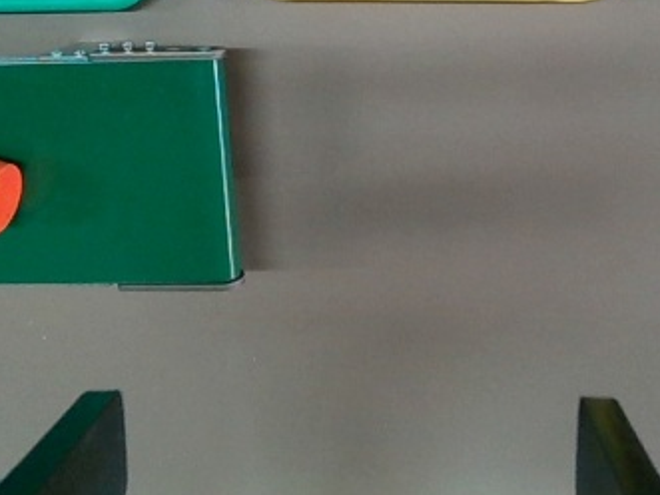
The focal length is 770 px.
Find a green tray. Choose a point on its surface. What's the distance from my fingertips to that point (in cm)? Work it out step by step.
Where the fingertips would meet: pixel (358, 415), depth ≈ 16.4 cm
Green tray: pixel (118, 142), depth ≈ 49.2 cm
Ahead = object depth − fingertip depth = 49.2 − 16.4 = 32.8 cm
Right of the fingertips ≈ -17.5 cm
Down from the fingertips ≈ -5.5 cm
Straight-line distance = √(ahead² + right² + down²) = √(32.8² + (-17.5)² + (-5.5)²) = 37.6 cm
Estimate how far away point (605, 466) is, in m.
0.13
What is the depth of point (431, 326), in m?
0.59
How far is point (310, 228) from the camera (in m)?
0.57
